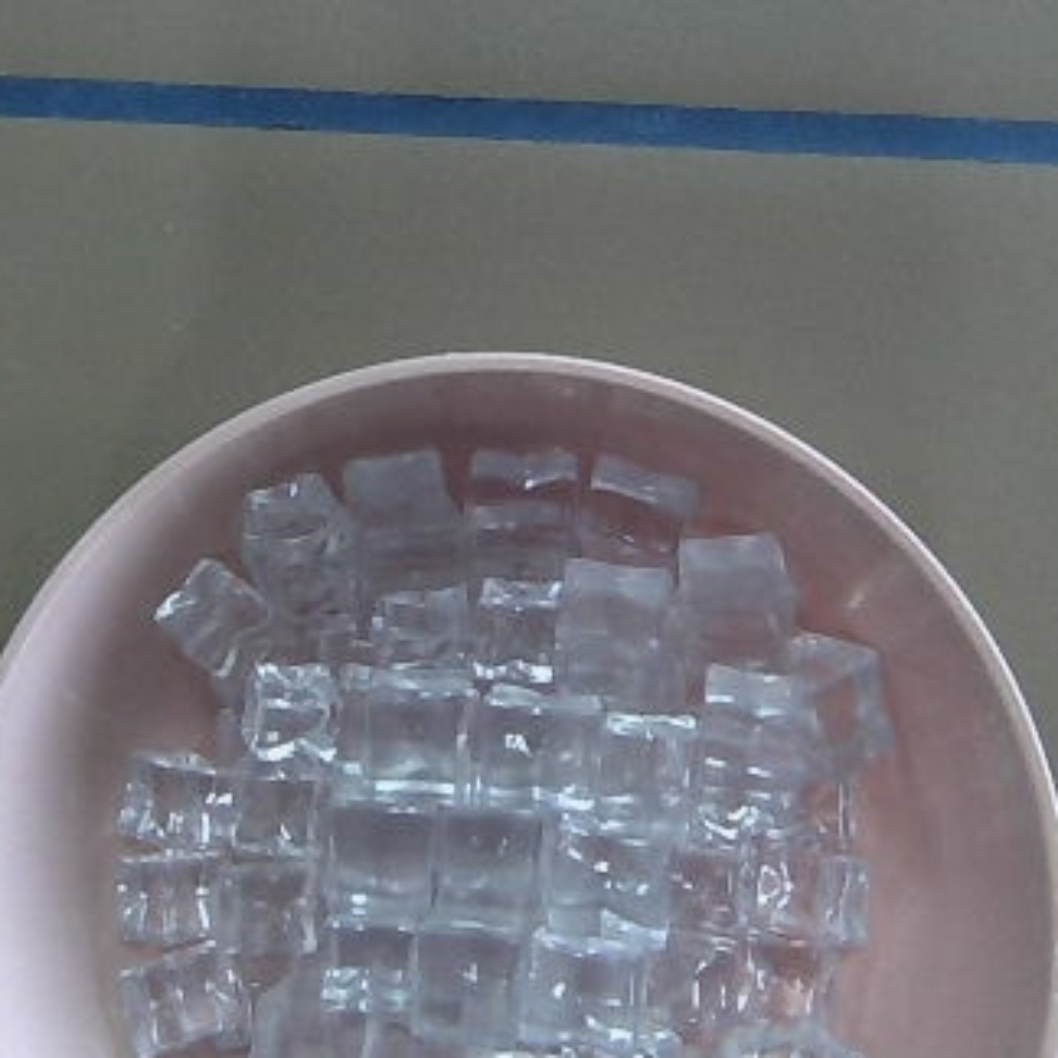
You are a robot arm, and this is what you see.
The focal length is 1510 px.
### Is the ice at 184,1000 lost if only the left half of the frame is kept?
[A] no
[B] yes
[A] no

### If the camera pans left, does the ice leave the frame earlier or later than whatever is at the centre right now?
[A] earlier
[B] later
[B] later

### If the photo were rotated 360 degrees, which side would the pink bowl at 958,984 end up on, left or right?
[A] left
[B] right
[B] right

